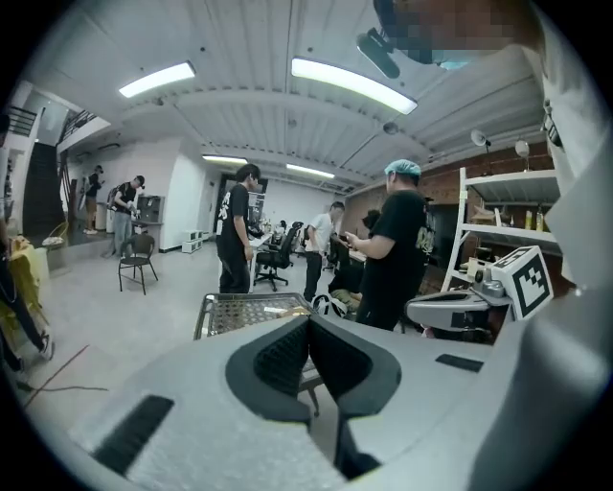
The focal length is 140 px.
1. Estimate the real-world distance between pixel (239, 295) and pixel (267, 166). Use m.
Around 4.411 m.
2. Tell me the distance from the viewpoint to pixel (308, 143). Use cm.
Somewhere near 278.2 cm.
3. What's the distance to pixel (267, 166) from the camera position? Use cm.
Roughly 414.0 cm from the viewpoint.
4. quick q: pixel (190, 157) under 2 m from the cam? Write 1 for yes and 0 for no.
0
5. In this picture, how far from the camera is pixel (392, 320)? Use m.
0.686 m from the camera.
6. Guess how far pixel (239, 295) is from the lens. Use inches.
Close to 32.4 in.
